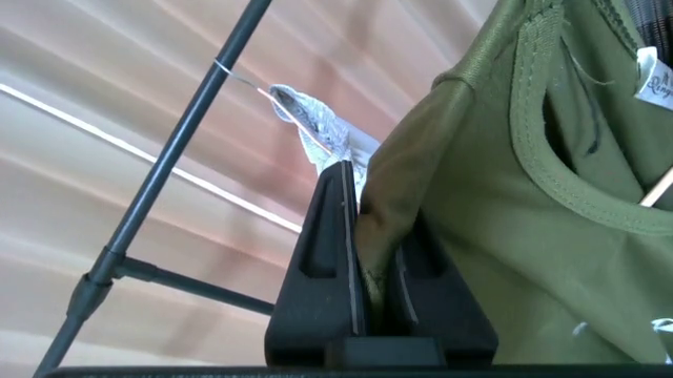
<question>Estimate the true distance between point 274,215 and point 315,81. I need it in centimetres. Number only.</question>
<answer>30.4</answer>
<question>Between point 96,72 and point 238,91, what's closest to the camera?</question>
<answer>point 96,72</answer>
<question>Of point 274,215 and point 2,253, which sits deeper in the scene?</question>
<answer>point 274,215</answer>
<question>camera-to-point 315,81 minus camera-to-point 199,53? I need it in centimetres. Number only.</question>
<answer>11.7</answer>
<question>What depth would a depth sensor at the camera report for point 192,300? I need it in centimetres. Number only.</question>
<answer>72.2</answer>
